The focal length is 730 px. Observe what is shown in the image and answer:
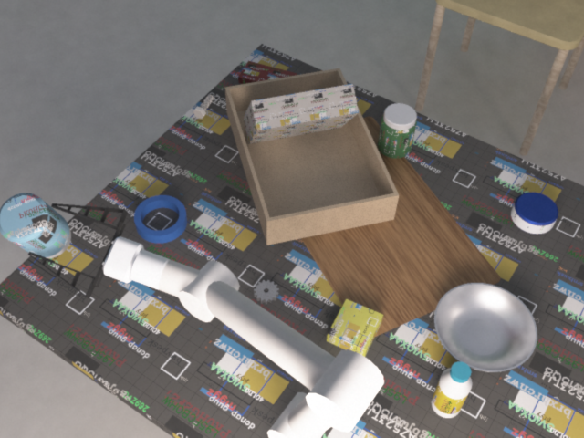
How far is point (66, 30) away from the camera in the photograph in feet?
9.078

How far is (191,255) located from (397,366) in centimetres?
43.9

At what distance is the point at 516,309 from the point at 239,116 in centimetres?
72.1

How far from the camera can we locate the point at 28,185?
2286 millimetres

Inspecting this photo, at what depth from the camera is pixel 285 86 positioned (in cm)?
161.0

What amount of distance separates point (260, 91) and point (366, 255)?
456mm

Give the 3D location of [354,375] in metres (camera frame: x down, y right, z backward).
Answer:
(0.172, 0.069, -0.802)

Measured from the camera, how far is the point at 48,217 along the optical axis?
3.453 feet

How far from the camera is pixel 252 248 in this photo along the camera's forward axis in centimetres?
140.5

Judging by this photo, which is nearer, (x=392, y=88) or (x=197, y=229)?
(x=197, y=229)

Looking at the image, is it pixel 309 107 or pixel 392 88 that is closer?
pixel 309 107

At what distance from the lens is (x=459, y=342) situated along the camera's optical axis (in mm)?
1285

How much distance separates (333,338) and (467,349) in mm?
235

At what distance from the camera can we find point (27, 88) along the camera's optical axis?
8.414ft

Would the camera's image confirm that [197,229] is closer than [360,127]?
Yes

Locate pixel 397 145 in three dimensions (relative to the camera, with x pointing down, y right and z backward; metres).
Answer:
(-0.153, 0.219, -1.519)

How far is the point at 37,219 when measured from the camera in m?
1.043
